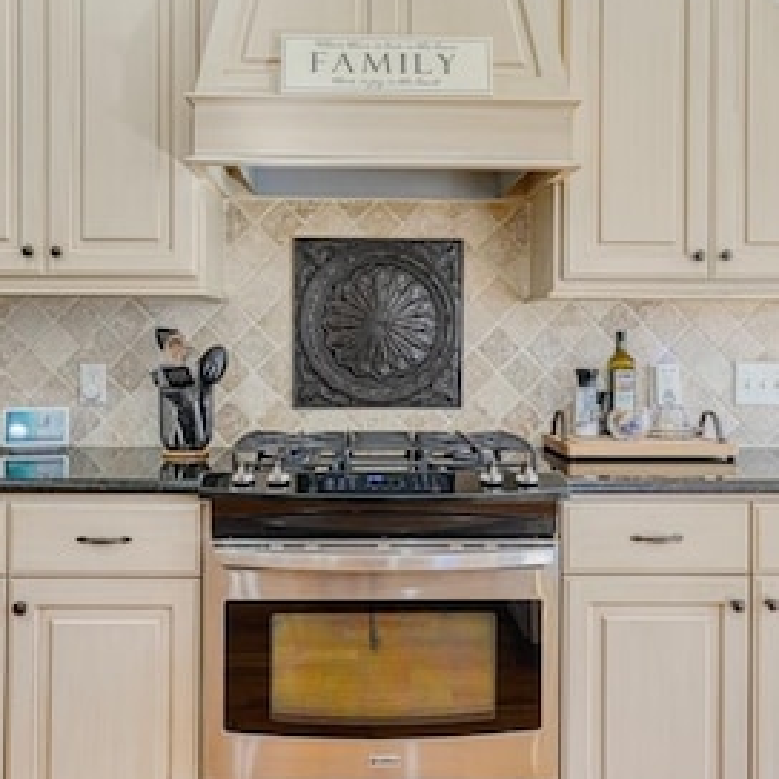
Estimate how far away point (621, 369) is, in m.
2.920
